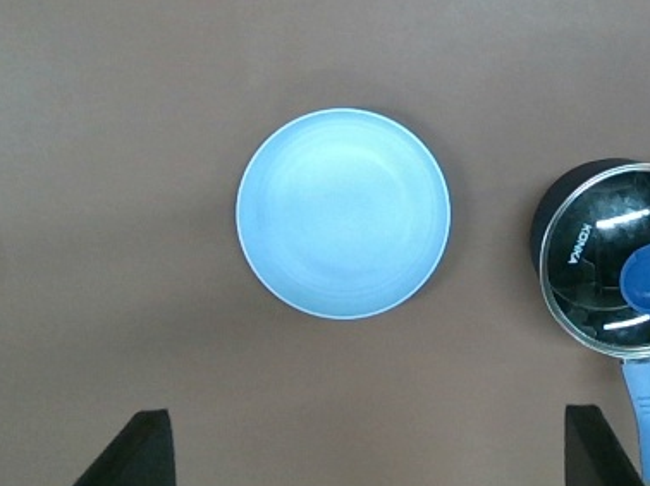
Side to side, the width of the blue plate is about 8.0 inches.
